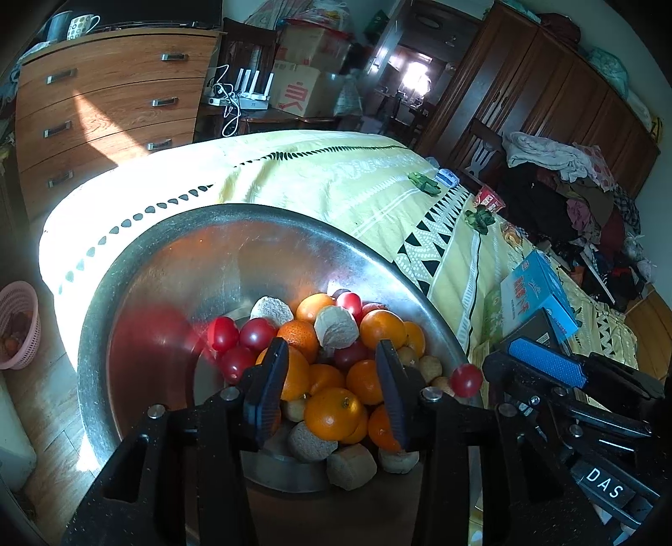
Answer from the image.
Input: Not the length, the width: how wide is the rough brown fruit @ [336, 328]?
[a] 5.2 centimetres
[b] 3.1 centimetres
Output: b
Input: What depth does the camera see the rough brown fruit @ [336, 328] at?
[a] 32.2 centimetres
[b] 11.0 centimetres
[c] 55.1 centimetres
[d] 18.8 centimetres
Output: d
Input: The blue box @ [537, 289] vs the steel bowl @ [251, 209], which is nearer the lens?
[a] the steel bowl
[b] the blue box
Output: a
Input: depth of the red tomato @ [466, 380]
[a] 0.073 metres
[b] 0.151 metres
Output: b
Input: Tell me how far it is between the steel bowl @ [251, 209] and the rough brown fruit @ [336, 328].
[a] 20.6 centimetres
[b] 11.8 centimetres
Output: b
